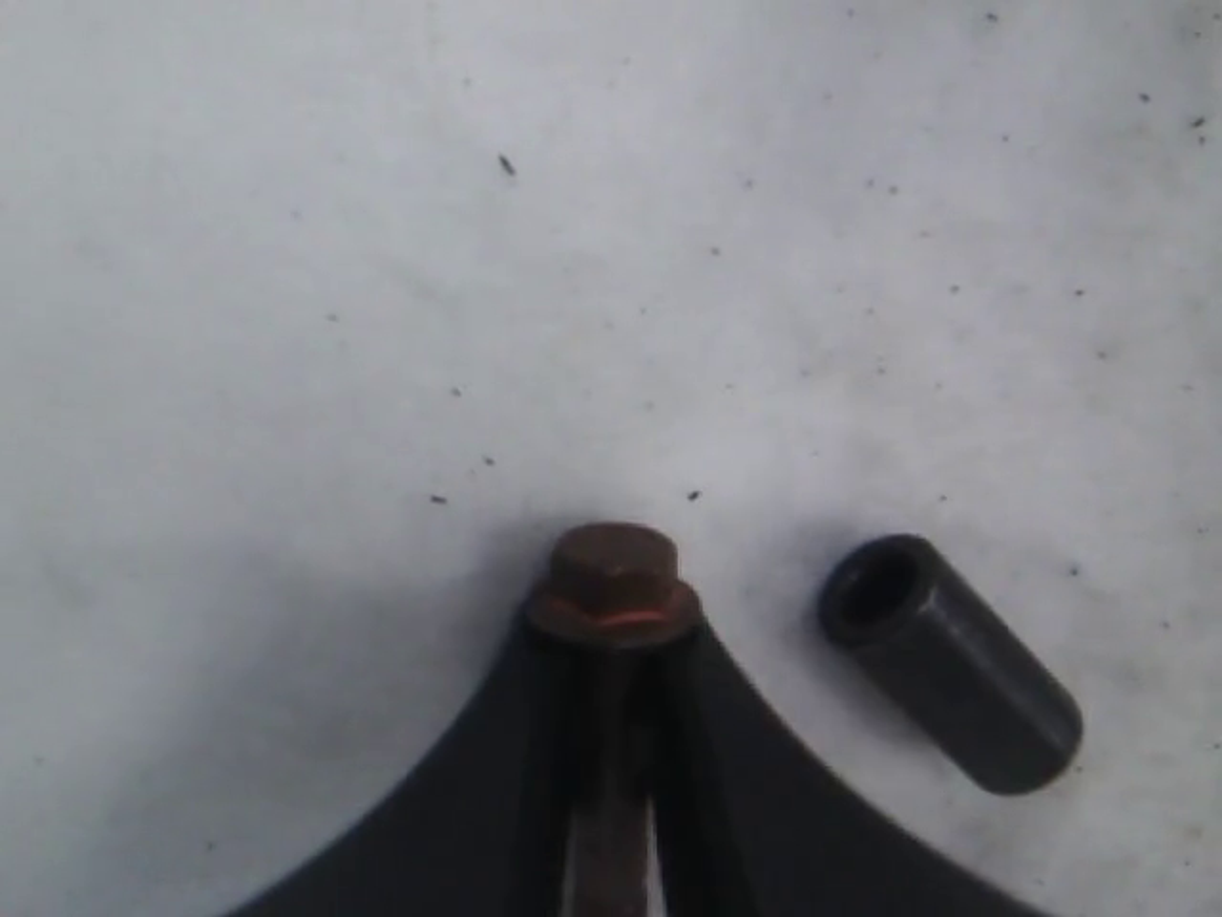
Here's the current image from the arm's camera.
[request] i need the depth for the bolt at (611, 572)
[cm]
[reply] 10 cm
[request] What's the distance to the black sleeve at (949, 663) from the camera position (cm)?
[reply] 11 cm
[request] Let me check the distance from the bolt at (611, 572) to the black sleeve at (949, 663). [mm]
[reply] 43 mm
